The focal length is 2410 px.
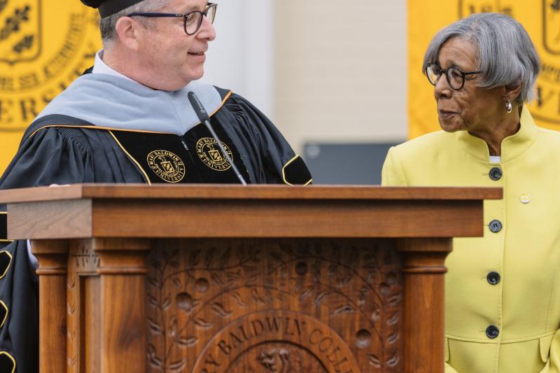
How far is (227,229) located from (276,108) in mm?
7990

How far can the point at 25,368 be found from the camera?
5151mm

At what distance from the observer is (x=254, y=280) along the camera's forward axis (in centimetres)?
393

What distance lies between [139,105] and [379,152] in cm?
565

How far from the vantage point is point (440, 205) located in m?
4.02

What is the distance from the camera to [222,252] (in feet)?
12.8

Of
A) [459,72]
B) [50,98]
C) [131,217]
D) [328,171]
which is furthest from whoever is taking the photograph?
[328,171]

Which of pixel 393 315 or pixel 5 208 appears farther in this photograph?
pixel 5 208

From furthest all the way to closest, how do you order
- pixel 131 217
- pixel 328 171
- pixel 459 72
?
1. pixel 328 171
2. pixel 459 72
3. pixel 131 217

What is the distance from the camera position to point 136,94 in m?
6.13

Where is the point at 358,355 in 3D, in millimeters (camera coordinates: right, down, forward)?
(130, 282, 4002)

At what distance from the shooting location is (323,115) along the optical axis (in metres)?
11.8

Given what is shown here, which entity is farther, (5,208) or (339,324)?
(5,208)

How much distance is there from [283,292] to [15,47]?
591cm

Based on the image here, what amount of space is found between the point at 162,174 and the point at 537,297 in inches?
39.1

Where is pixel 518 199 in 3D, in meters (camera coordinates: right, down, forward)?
(0.56, 0.03, 5.61)

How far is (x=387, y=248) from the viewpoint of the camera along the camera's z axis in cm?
407

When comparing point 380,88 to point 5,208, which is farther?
point 380,88

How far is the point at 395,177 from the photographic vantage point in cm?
579

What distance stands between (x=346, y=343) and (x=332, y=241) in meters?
0.17

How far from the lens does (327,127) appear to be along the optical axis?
1178 cm

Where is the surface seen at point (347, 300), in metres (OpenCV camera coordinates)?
(0.11, 0.19, 4.01)

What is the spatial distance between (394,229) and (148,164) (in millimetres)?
1987
